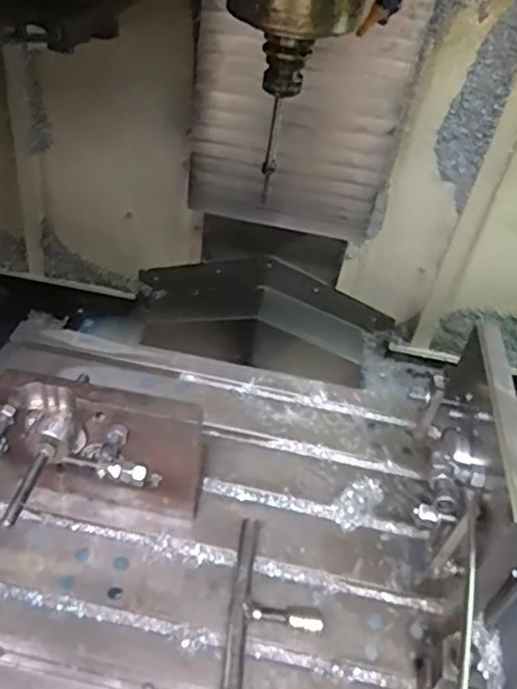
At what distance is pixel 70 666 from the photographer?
731mm

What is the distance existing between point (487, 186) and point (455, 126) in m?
0.160

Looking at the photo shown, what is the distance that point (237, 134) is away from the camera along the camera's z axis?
141.9 cm

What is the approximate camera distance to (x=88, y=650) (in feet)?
2.395

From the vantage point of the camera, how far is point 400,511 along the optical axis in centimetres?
91.4

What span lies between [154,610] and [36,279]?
1.223 meters

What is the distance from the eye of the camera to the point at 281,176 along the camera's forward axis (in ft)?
4.541

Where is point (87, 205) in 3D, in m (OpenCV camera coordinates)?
(-0.449, -0.364, 1.601)

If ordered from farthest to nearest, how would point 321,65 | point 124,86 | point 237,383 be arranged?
point 124,86, point 321,65, point 237,383

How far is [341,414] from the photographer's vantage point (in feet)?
3.373

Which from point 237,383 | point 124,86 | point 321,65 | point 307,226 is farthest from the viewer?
point 307,226

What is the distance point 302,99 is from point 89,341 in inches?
24.79

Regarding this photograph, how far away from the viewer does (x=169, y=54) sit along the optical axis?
1262 mm

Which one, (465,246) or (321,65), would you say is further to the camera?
(465,246)

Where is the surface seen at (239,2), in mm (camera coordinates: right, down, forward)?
(-21, -380, 689)

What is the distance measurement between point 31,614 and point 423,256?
1169mm

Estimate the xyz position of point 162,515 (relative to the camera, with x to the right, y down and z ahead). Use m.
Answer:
(-0.133, 0.235, 0.847)

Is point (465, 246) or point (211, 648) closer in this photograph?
point (211, 648)

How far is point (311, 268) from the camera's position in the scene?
5.269ft

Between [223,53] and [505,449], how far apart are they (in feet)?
3.232

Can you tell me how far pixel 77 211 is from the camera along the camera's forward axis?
1.612 m

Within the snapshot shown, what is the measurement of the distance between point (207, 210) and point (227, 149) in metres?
0.173
